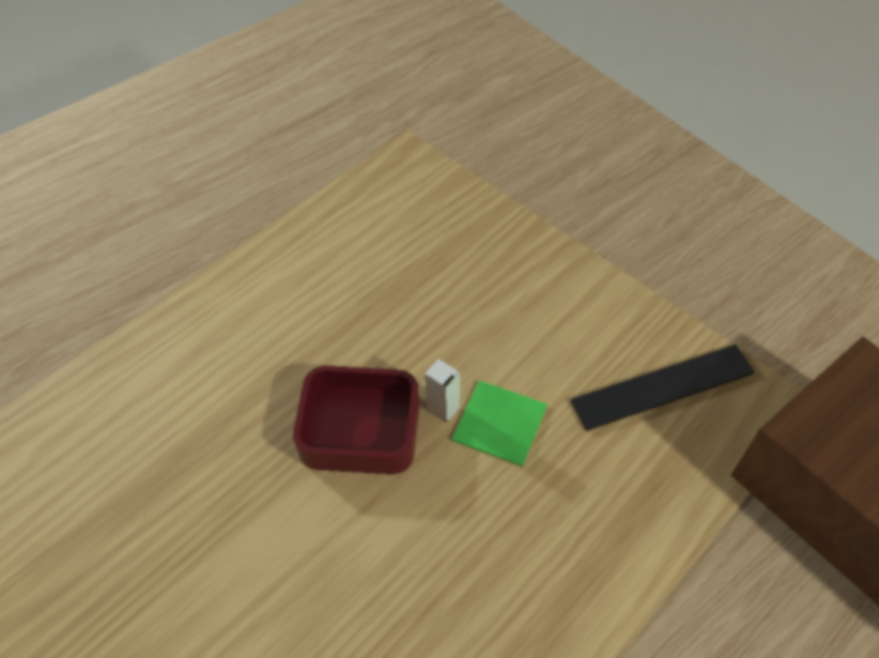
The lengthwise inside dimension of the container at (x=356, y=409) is 3 in.
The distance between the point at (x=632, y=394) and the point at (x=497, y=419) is 4 in.
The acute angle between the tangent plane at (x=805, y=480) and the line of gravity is 0 deg.
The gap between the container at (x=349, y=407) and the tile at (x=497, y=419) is 1 in.
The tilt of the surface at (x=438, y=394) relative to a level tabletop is 90 deg.
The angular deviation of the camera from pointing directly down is 36 deg.
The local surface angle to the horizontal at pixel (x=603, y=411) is 0 deg.
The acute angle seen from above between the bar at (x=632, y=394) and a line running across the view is 20 deg.
